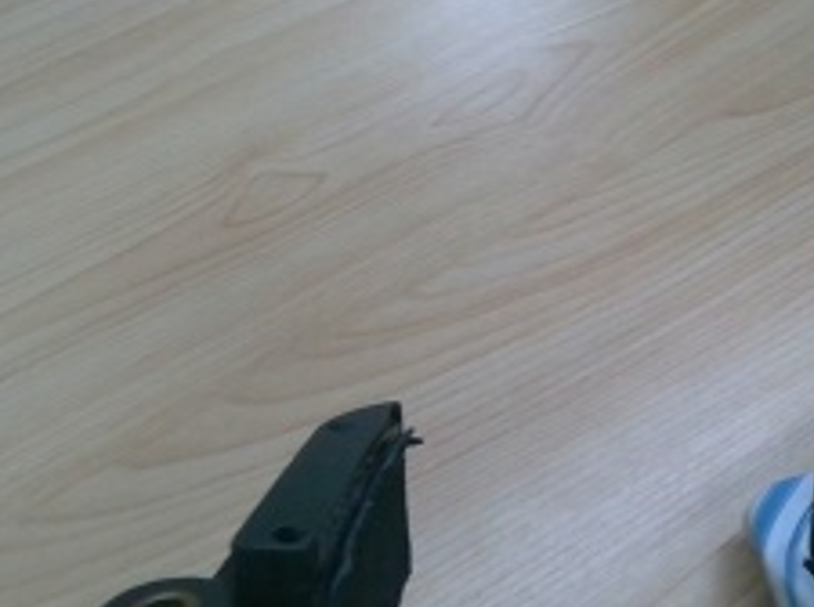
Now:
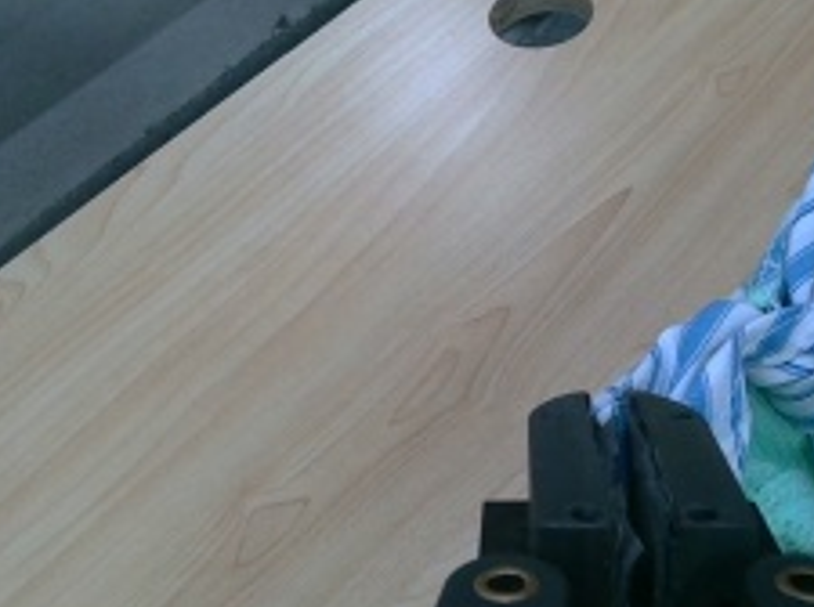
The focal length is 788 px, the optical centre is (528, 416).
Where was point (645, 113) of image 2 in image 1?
out of view
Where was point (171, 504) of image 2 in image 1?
[165, 148]
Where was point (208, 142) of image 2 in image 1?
out of view
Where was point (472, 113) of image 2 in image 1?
out of view
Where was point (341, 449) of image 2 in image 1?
[374, 136]
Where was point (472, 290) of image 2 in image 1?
[554, 19]
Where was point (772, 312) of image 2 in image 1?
moved
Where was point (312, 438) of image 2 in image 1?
[343, 119]
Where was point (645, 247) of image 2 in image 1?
[754, 21]
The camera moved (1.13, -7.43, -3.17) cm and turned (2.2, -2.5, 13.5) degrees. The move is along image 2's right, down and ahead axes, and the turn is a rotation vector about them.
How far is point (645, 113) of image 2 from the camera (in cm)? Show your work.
In image 1: out of view, so can't triangulate
Depth ≈ 32.8 cm
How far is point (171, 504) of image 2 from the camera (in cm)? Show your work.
In image 1: (165, 148)
Lens distortion: small
Corrected for the turn = (165, 148) rotated by (-2.2, 2.5, -13.5) degrees = (162, 271)
Shift in y = 271 − 504 = -233 px
Pixels from centre = 271 − 416 = -145 px
Depth = (focal length × move down − pixels from centre × move ahead) ÷ shift = (788 × (-7.43) − (-145) × (-3.17)) ÷ (-233) = (-5854.84 − 459.65) ÷ (-233) = -6314.49 ÷ (-233) = 27.1 cm
